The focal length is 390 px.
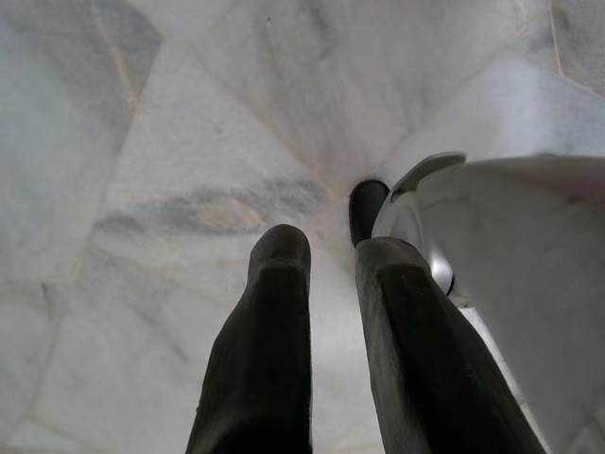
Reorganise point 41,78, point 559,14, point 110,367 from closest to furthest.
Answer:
point 559,14, point 41,78, point 110,367

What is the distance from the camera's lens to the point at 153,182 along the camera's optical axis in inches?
24.11

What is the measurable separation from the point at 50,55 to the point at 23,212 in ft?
0.857

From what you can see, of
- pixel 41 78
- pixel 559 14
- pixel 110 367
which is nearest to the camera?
pixel 559 14

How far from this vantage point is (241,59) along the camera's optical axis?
56.5 centimetres

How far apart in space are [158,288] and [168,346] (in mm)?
110

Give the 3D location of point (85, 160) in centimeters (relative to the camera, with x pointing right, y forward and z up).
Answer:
(-36.3, 61.4, 11.3)

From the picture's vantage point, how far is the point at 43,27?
578mm

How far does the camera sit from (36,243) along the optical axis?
650 millimetres

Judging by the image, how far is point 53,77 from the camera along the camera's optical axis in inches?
23.27

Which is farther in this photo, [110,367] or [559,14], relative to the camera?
[110,367]

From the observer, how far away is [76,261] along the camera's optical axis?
65.2 centimetres

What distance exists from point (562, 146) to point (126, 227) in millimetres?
689

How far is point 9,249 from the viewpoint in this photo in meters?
0.655

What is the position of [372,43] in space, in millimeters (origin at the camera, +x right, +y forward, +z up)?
(92, 546, 269)

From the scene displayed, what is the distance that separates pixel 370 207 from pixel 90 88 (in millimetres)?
474

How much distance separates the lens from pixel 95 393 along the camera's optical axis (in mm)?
707

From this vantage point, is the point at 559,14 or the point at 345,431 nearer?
the point at 559,14

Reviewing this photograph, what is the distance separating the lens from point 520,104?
21.48 inches

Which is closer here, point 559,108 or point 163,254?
point 559,108

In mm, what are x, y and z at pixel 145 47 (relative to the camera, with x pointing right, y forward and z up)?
(-248, 572, 276)

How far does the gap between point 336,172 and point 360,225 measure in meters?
0.089

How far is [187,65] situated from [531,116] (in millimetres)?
513
